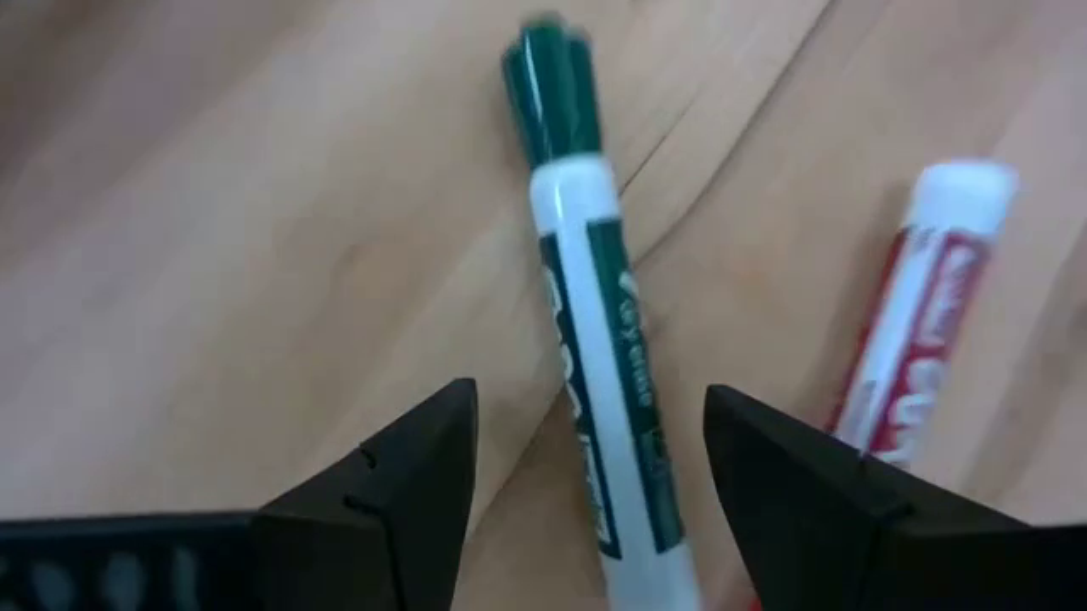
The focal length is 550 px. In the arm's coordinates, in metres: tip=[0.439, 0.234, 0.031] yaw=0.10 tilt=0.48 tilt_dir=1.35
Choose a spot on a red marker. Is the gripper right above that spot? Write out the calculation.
Red marker: at (911, 340)
Spot straight below the gripper: (599, 406)
Error right in the image ~ 0.067 m
Error up in the image ~ 0.012 m
Image right, in the arm's axes = (cos(yaw), sin(yaw)) = (cos(0.10), sin(0.10)) = (0.995, 0.100)
Image up, in the arm's axes = (-sin(yaw), cos(yaw)) = (-0.100, 0.995)
Move = error right * image right + error up * image up = 0.067 * (0.995, 0.100) + 0.012 * (-0.100, 0.995) = (0.065, 0.019) m
Target = tip + move = (0.439, 0.234) + (0.065, 0.019) = (0.504, 0.253) m
Distance to move = sqrt(0.065**2 + 0.019**2) = 0.068 m
Lined up (within 0.02 m)? 0.068 >= 0.02, so no
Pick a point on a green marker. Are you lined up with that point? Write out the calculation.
Green marker: at (598, 355)
Spot straight below the gripper: (599, 406)
Error right in the image ~ -0.002 m
Error up in the image ~ 0.010 m
Image right, in the arm's axes = (cos(yaw), sin(yaw)) = (cos(0.10), sin(0.10)) = (0.995, 0.100)
Image up, in the arm's axes = (-sin(yaw), cos(yaw)) = (-0.100, 0.995)
Move = error right * image right + error up * image up = -0.002 * (0.995, 0.100) + 0.010 * (-0.100, 0.995) = (-0.003, 0.010) m
Target = tip + move = (0.439, 0.234) + (-0.003, 0.010) = (0.436, 0.244) m
Distance to move = sqrt((-0.003)**2 + 0.010**2) = 0.010 m
Lined up (within 0.02 m)? 0.010 < 0.02, so yes
